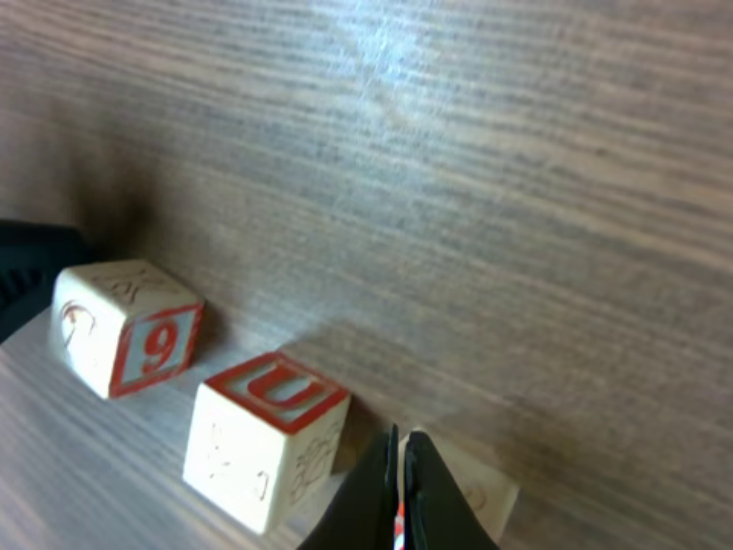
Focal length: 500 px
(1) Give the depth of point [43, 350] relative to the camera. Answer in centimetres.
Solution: 21.7 cm.
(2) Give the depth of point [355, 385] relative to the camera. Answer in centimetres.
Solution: 14.0 cm.
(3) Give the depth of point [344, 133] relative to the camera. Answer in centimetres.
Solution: 13.1 cm.
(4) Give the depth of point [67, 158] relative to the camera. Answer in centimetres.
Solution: 19.0 cm.
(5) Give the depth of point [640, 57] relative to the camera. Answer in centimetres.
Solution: 9.5 cm.
